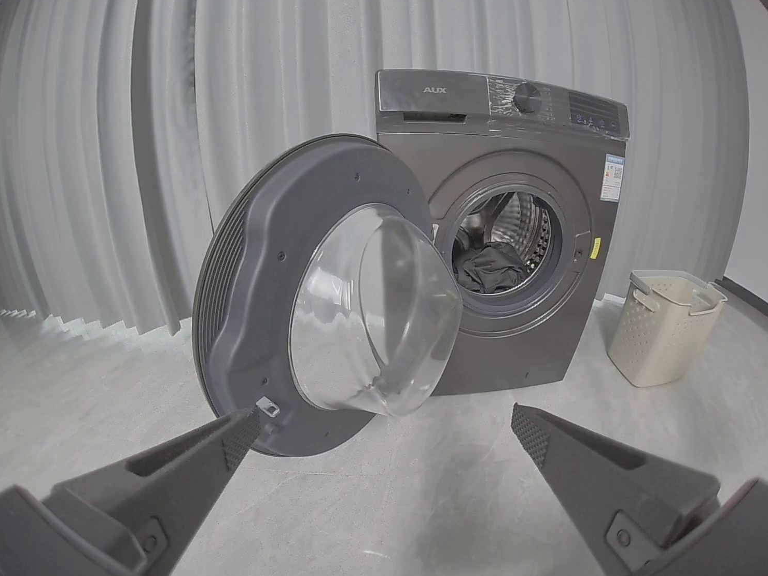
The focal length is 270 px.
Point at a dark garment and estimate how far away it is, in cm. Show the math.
Location: (492, 268)
Edge pixels: (483, 247), (497, 292)
Apparent span = sqrt((497 - 483)^2 + (292 - 247)^2) = 47 px
True span: about 13.1 cm
Depth = focal length * true span / apparent span = 270 * 13.1 / 47 = 75.3 cm
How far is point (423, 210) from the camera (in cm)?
45.3
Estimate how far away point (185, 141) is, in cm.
83.5
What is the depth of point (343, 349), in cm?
26.1
